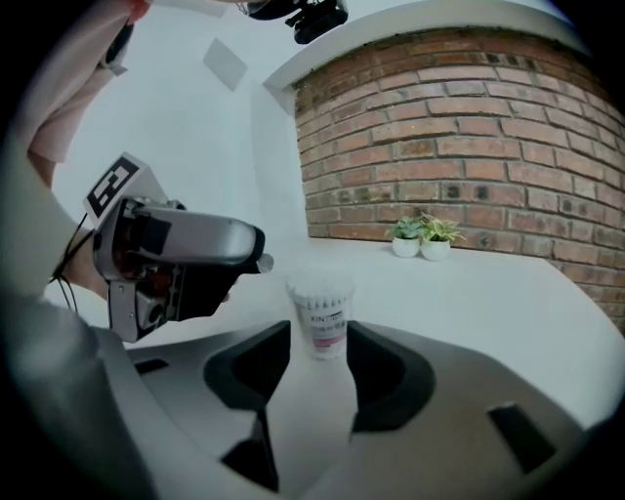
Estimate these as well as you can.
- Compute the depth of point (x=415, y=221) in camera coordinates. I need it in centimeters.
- Maybe 28 cm.
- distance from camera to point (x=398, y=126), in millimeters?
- Maybe 308 mm.
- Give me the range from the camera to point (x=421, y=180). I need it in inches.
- Approximately 13 in.
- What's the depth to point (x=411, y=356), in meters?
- Point (x=411, y=356) sits about 0.05 m away.
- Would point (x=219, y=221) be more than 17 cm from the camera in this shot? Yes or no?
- no
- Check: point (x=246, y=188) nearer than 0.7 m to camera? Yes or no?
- yes
